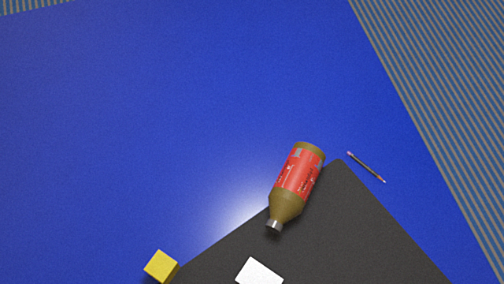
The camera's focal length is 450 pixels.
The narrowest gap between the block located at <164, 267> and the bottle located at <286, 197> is 16.4 cm.
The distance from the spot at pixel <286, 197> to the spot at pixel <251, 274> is 14.3 cm.
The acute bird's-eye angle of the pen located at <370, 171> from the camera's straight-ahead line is 48 degrees.
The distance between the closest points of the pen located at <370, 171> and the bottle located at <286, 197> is 5.8 cm.
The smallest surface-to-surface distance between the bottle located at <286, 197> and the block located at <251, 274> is 6.4 cm.
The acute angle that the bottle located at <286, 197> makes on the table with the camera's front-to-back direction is 25 degrees.
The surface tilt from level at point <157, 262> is 0 degrees.
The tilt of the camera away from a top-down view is 27 degrees.
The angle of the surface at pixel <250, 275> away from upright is 90 degrees.
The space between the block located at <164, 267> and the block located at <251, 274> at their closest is 10.4 cm.
